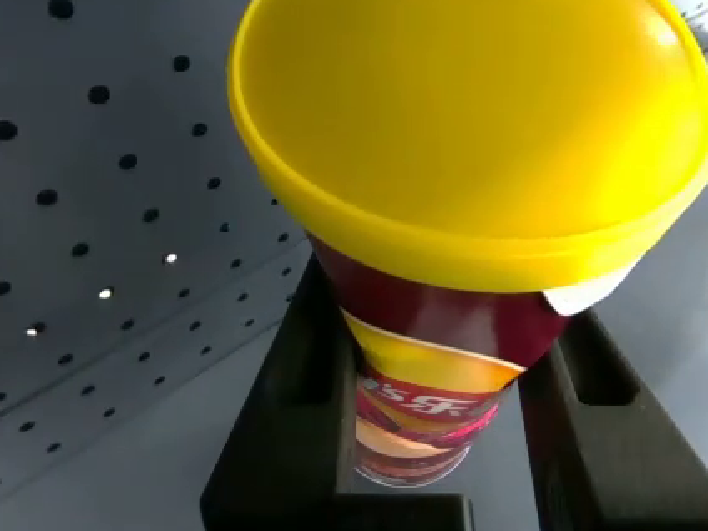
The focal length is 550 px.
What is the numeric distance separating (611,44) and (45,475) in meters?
0.279

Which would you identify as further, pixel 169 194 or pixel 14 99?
pixel 169 194

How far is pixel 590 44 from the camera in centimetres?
6.2

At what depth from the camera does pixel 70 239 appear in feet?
0.610

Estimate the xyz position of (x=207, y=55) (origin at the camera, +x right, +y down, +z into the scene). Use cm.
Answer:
(-4.5, -6.5, 17.2)

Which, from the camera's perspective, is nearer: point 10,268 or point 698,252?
point 10,268

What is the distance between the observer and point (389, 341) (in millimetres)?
74

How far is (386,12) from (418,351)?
0.139 feet

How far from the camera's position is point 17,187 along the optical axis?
16.4cm

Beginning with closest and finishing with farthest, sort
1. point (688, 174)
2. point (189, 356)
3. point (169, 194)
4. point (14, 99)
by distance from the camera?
point (688, 174) → point (14, 99) → point (169, 194) → point (189, 356)

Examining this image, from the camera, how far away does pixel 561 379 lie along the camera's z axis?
0.254 ft

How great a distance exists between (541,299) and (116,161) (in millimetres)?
156

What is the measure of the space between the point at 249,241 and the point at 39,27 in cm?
11.8

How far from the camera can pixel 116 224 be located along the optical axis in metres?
0.193

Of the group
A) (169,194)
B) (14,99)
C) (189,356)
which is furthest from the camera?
(189,356)

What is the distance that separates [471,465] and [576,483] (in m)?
0.187

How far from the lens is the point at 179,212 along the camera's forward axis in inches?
8.18

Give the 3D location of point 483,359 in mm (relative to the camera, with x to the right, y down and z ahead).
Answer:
(18, 13, 74)

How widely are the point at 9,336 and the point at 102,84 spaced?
3.80 inches

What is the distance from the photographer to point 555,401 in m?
0.077

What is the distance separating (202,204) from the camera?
21.2cm

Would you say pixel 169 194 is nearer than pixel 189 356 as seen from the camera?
Yes

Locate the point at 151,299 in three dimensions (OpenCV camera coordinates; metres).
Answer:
(-0.082, 0.014, 0.228)
